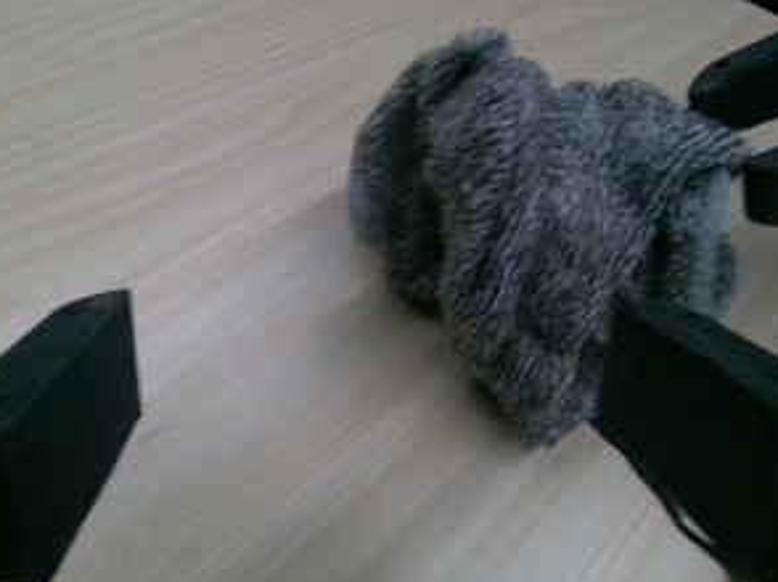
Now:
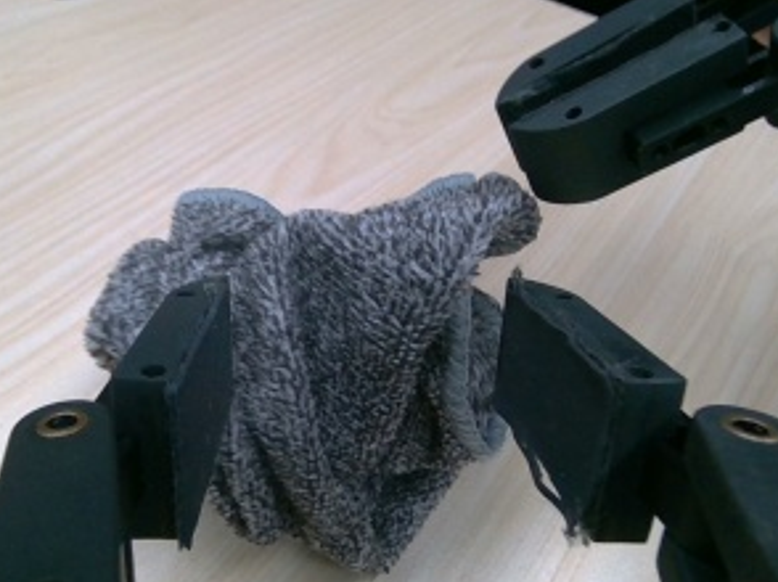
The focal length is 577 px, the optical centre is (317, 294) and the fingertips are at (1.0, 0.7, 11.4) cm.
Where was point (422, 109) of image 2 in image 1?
[544, 37]
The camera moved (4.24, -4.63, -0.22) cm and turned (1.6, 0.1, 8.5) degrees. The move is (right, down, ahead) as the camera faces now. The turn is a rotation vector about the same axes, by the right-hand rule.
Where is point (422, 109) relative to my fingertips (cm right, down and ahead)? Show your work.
Same point in image 1: (544, 37)
Lens distortion: small
Corrected for the turn = (544, 37) rotated by (-1.6, -0.1, -8.5) degrees = (501, 26)
Parallax in y = 26 - 109 = -83 px
Pixels from centre = 26 - 294 = -268 px
Depth = (focal length × move down - pixels from centre × move ahead) / parallax = (577 × (-4.63) - (-268) × (-0.22)) / (-83) = (-2671.51 - 58.96) / (-83) = -2730.47 / (-83) = 32.9 cm
Right of the camera = (x - centre x) × depth / focal length = (422 - 317) × 32.9 / 577 = 6.0 cm
Down from the camera = (y - centre y) × depth / focal length = (109 - 294) × 32.9 / 577 = -10.5 cm
Offset = (right, down, depth) - fingertips = (6.0, -10.5, 32.9) - (1.0, 0.7, 11.4) = (5.0, -11.2, 21.5) cm
Is that point where the fingertips would close? no
